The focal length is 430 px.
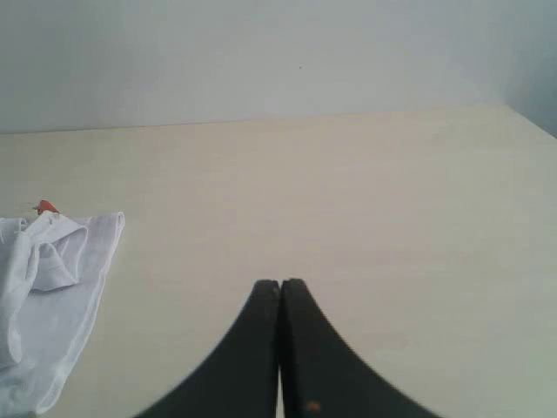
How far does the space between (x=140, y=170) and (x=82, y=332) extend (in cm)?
25.7

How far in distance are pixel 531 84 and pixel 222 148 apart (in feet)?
1.593

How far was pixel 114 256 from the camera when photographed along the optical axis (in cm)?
40.3

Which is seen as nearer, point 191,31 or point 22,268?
point 22,268

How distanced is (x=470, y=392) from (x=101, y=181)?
1.438ft

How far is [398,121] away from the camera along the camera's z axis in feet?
2.115

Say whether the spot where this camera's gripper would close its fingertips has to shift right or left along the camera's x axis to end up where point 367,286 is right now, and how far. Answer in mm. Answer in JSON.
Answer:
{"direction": "right", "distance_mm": 75}

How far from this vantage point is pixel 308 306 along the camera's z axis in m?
0.098

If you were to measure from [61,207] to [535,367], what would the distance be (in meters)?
0.463

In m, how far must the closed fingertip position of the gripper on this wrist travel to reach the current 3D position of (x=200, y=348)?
0.221

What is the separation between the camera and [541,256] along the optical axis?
38.9cm

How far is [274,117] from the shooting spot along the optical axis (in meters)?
0.666

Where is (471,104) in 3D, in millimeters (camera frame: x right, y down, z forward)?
(307, -138, 684)

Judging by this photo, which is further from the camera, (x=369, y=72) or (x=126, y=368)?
(x=369, y=72)

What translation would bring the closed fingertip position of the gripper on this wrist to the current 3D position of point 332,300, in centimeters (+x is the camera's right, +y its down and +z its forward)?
(4.4, 5.5, 23.3)

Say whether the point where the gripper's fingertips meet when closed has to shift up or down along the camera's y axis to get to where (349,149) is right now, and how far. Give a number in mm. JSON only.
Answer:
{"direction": "up", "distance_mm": 91}

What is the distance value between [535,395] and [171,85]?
0.547 metres

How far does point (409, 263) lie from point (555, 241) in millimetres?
144

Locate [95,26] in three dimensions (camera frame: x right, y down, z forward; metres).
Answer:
(-0.235, -0.214, 0.560)

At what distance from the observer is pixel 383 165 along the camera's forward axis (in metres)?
0.536

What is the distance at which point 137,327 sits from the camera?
0.334m

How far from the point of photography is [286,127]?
2.103ft

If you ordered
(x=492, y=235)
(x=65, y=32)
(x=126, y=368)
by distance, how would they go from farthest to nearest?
(x=65, y=32), (x=492, y=235), (x=126, y=368)

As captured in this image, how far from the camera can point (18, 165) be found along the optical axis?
558 mm

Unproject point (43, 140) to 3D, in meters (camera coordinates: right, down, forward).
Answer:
(-0.333, -0.074, 0.619)

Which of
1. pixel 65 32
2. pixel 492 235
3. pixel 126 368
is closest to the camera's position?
pixel 126 368
